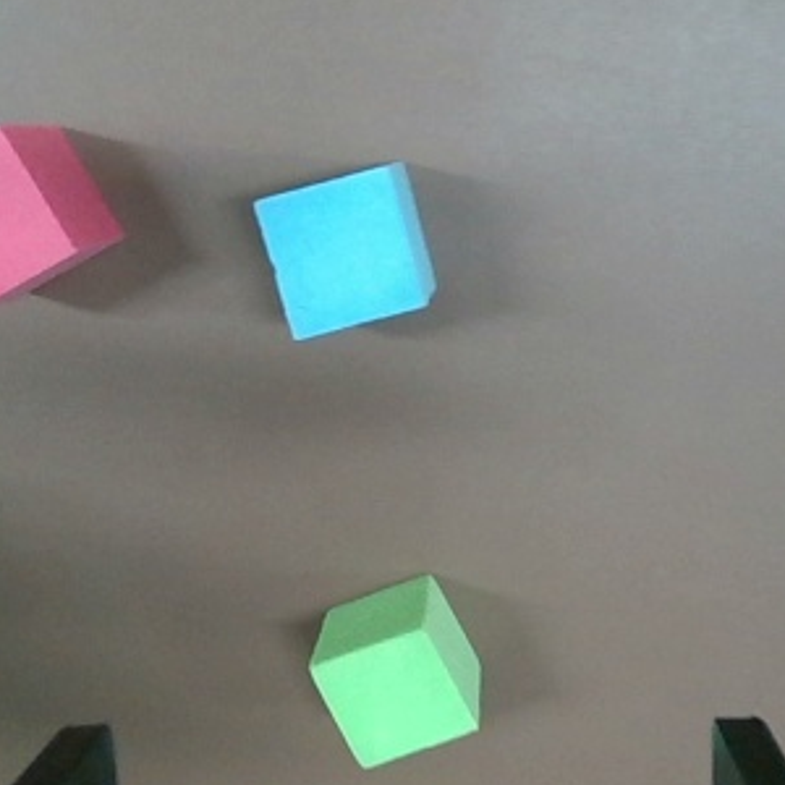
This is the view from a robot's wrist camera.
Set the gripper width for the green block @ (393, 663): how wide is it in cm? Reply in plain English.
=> Width-wise, the green block @ (393, 663) comes in at 7.6 cm.
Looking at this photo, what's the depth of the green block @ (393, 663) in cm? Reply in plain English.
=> The green block @ (393, 663) sits 46.3 cm from the camera.
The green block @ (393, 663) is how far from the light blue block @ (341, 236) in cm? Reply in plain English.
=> The distance of the light blue block @ (341, 236) from the green block @ (393, 663) is about 19.5 cm.
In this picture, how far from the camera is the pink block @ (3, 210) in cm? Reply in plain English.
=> In this image, the depth of the pink block @ (3, 210) is roughly 41.8 cm.
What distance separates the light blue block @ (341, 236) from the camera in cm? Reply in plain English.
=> The z-distance from the camera to the light blue block @ (341, 236) is 41.9 cm.
